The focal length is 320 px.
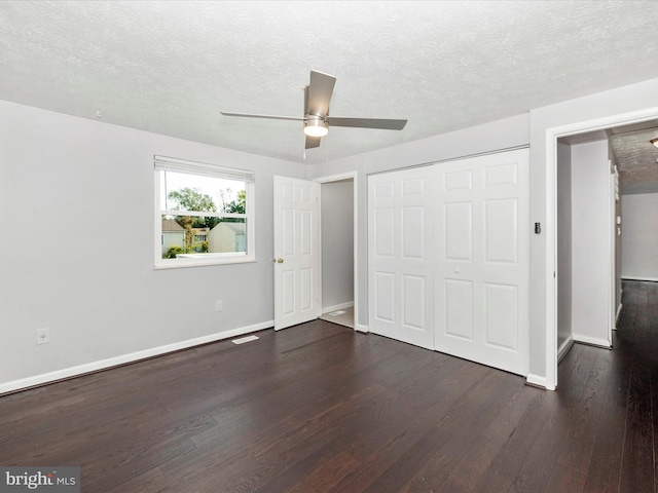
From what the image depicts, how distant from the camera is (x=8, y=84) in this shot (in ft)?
7.46

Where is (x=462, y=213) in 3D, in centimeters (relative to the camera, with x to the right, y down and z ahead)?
(138, -35, 329)

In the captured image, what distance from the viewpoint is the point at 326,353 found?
136 inches

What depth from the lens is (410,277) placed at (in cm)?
377

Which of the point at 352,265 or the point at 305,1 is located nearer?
the point at 305,1

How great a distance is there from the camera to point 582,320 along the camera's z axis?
3.79m

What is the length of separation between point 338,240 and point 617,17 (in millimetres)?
4114

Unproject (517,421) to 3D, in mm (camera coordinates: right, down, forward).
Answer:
(1306, 1213, 2203)

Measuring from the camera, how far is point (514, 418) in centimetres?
224

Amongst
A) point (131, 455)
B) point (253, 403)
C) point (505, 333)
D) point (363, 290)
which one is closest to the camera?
point (131, 455)

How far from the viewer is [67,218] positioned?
9.39 ft

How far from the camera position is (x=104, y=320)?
3.07 m

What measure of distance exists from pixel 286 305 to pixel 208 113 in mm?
2576

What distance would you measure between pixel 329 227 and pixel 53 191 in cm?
341

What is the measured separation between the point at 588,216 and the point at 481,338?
2019 mm

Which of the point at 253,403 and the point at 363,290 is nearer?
the point at 253,403

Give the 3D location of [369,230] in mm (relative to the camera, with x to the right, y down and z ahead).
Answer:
(530, -208, 4156)

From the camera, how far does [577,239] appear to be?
12.4 ft

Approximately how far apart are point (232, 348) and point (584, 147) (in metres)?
4.65

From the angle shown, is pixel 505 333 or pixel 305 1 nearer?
pixel 305 1

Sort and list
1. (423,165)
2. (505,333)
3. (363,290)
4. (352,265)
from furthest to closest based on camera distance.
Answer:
(352,265), (363,290), (423,165), (505,333)

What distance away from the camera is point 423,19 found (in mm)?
1582

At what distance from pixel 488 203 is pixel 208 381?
310cm
